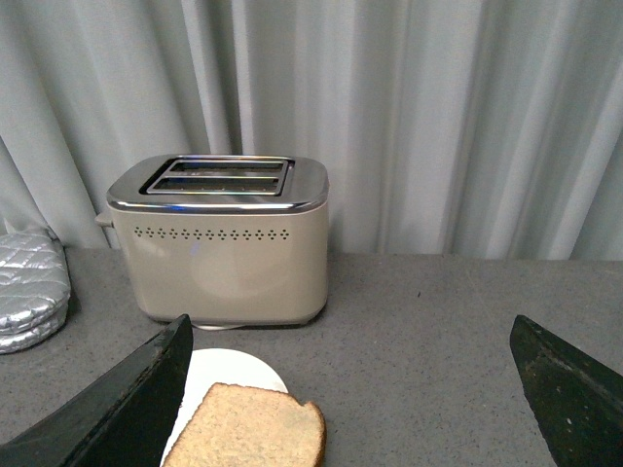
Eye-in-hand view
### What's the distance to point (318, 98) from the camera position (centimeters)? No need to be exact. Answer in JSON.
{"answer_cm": 57}

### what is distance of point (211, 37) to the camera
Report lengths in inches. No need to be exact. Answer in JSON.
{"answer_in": 20}

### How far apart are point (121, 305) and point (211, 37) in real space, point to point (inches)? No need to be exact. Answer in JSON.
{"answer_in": 15}

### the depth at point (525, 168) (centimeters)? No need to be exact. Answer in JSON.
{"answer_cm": 58}

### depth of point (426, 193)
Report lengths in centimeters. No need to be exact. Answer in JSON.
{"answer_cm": 62}

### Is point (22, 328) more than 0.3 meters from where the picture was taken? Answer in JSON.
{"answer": true}

